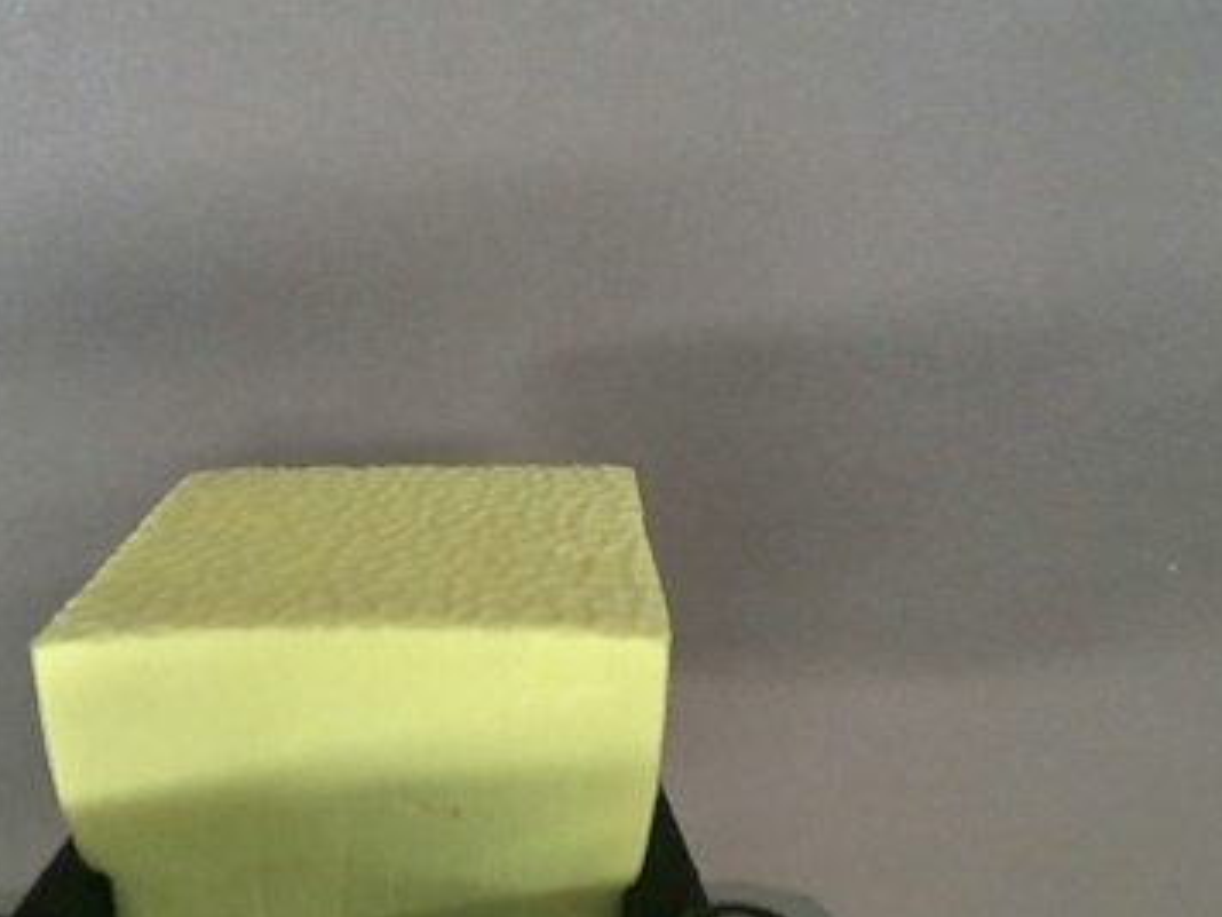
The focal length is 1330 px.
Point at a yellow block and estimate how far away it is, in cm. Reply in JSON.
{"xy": [355, 702], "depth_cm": 11.7}
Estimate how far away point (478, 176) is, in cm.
23.2
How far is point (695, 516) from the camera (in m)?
0.24
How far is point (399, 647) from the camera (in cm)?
11.6
